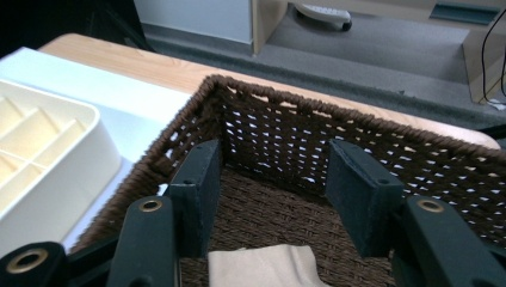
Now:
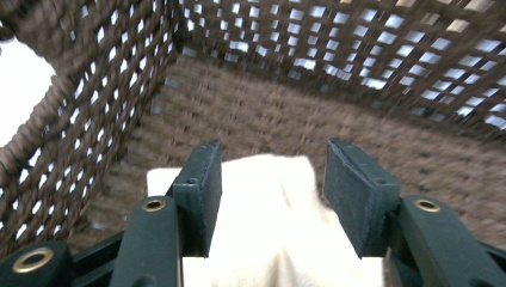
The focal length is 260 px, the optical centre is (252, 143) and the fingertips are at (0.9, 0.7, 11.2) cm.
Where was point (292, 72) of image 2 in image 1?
[300, 184]
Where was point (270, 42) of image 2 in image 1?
[285, 164]
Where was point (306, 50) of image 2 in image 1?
[309, 171]
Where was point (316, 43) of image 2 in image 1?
[316, 164]
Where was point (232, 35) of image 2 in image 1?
[260, 159]
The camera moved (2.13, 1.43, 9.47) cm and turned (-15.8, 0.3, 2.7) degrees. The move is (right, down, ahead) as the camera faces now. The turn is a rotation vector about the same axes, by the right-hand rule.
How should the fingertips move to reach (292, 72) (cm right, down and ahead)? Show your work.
Match in image 1: (300, 184)
Lens distortion: small
Without the rotation = (300, 184) rotated by (15.8, -0.3, -2.7) degrees = (299, 110)
Parallax in y = 110 - 72 = 38 px
Pixels from centre = 110 - 143 = -33 px
Depth = (focal length * move down - pixels from centre * move ahead) / parallax = (260 * 1.43 - (-33) * 9.47) / 38 = (371.8 - (-312.51)) / 38 = 684.31 / 38 = 18.0 cm
Right of the camera = (x - centre x) * depth / focal length = (292 - 252) * 18.0 / 260 = 2.8 cm
Down from the camera = (y - centre y) * depth / focal length = (72 - 143) * 18.0 / 260 = -4.9 cm
From the fingertips = (right, down, depth) - fingertips = (2.8, -4.9, 18.0) - (0.9, 0.7, 11.2) = (1.9, -5.6, 6.8) cm
Between the fingers? no
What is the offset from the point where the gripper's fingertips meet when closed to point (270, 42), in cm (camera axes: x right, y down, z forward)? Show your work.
Match in image 1: (285, 164)
Lens distortion: small
Without the rotation = (285, 164) rotated by (15.8, -0.3, -2.7) degrees = (283, 90)
Parallax in y = 90 - 42 = 48 px
Pixels from centre = 90 - 143 = -53 px
Depth = (focal length * move down - pixels from centre * move ahead) / parallax = (260 * 1.43 - (-53) * 9.47) / 48 = (371.8 - (-501.91)) / 48 = 873.71 / 48 = 18.2 cm
Right of the camera = (x - centre x) * depth / focal length = (270 - 252) * 18.2 / 260 = 1.3 cm
Down from the camera = (y - centre y) * depth / focal length = (42 - 143) * 18.2 / 260 = -7.1 cm
From the fingertips = (right, down, depth) - fingertips = (1.3, -7.1, 18.2) - (0.9, 0.7, 11.2) = (0.4, -7.8, 7.0) cm
Between the fingers? no
